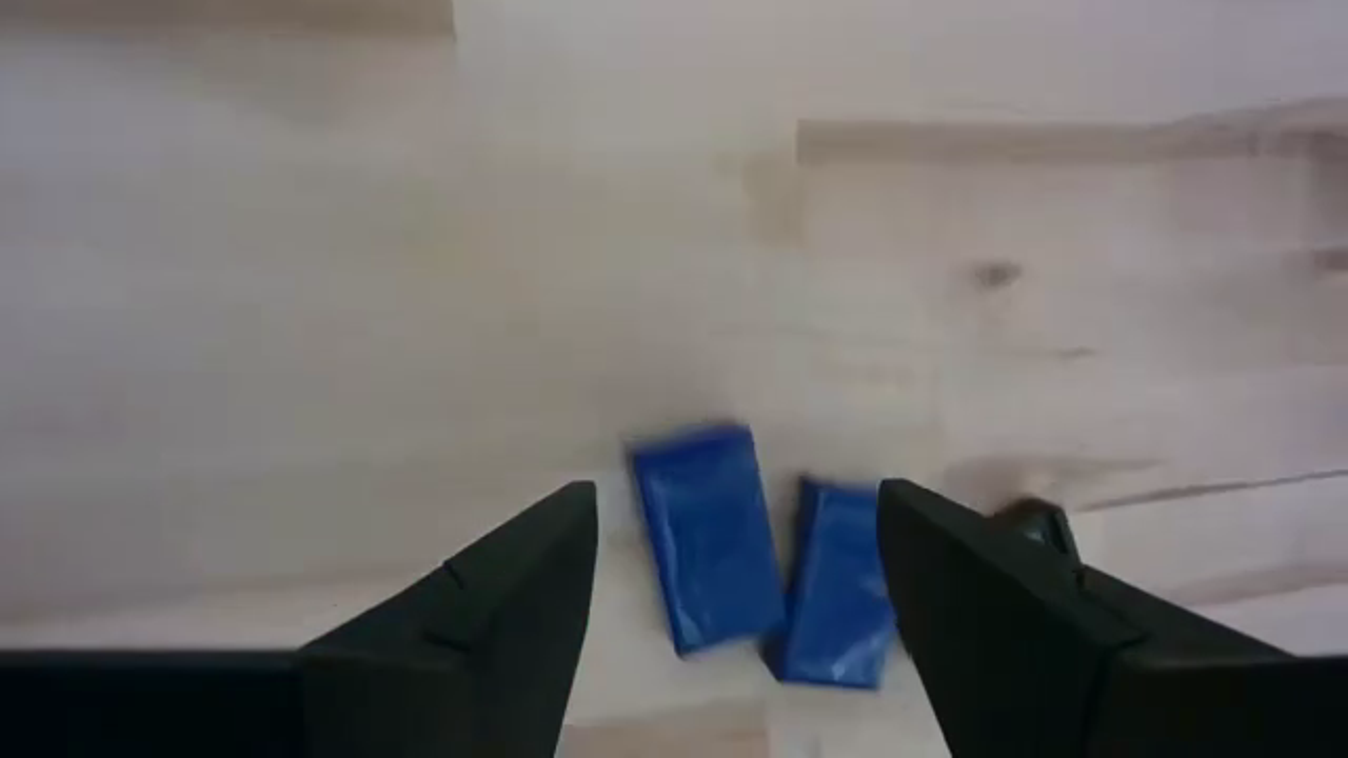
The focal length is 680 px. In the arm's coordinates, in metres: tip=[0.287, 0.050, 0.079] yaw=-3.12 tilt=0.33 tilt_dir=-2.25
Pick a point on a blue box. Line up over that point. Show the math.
Blue box: pixel (696, 470)
Where the gripper would land: (647, 420)
Error right in the image ≈ 0.010 m
Error up in the image ≈ -0.011 m
Image right, in the arm's axes = (cos(yaw), sin(yaw)) = (cos(-3.12), sin(-3.12)) = (-1.000, -0.022)
Image up, in the arm's axes = (-sin(yaw), cos(yaw)) = (0.022, -1.000)
Move = error right * image right + error up * image up = 0.010 * (-1.000, -0.022) + (-0.011) * (0.022, -1.000) = (-0.010, 0.011) m
Goal = tip + move = (0.287, 0.050) + (-0.010, 0.011) = (0.277, 0.061) m
Length of the move = sqrt((-0.010)^2 + 0.011^2) = 0.015 m
Lined up before moving (within 0.02 m)? 0.015 < 0.02, so yes
